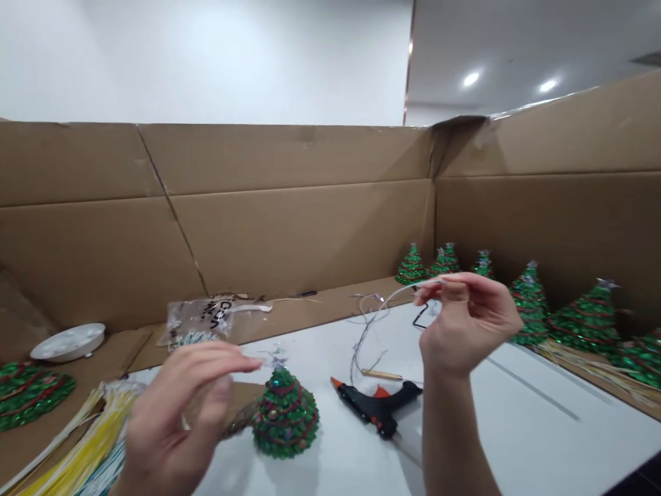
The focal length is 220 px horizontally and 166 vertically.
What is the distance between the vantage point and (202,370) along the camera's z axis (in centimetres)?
13.8

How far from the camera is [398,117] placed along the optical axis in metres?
1.80

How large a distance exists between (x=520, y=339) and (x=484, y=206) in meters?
0.43

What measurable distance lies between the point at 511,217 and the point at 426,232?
23.9cm

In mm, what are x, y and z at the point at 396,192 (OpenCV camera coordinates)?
(203, -233, 691)

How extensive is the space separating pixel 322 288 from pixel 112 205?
0.61m

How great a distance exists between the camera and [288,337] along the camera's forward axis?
1.752ft

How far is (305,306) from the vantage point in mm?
663

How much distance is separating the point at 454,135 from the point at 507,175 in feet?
0.74

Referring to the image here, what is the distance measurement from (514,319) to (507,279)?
2.052ft

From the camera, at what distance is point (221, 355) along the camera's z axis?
0.15 m

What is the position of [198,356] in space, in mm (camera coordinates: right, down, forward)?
(-94, 103, 149)

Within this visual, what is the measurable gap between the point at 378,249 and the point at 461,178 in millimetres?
362

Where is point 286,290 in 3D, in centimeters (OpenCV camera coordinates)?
(-14.5, 18.3, 69.9)

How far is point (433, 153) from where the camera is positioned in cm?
65.2

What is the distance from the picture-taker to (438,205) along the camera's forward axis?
0.73m

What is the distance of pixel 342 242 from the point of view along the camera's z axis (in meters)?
0.71

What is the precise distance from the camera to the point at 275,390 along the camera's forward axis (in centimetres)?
27.4
